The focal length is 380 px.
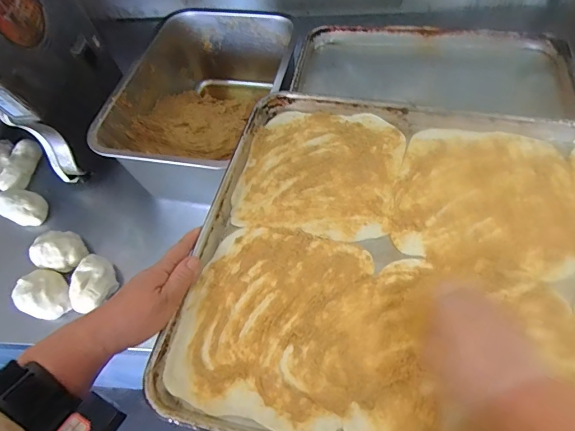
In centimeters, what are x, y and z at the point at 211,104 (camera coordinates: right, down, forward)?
(-14.2, -21.2, 74.7)

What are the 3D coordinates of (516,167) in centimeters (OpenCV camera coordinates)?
(27.4, -5.7, 43.8)

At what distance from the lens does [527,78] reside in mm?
566

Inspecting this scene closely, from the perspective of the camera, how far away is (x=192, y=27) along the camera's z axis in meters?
0.739

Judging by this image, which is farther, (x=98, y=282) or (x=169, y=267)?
(x=98, y=282)

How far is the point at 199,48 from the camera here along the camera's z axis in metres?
0.775

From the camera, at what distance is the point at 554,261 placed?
14.88 inches

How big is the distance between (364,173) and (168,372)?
303 millimetres

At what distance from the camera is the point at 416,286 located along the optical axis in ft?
1.268

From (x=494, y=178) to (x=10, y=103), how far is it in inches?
26.08

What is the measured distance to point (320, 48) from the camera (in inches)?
25.45

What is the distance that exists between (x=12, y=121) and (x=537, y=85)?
31.08 inches

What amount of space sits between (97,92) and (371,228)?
2.001 ft

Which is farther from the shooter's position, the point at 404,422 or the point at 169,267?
the point at 169,267

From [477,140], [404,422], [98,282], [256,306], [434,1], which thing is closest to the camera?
[404,422]

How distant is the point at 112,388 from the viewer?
0.593 metres

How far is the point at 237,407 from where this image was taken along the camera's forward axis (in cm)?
35.6

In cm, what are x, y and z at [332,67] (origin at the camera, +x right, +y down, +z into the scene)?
(7.7, -24.5, 63.2)

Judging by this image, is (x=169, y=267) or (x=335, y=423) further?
(x=169, y=267)

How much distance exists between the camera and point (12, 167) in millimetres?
735

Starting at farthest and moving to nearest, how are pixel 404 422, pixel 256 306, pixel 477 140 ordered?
pixel 477 140 > pixel 256 306 > pixel 404 422

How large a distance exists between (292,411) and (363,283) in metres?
0.138

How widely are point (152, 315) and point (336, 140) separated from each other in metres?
0.301
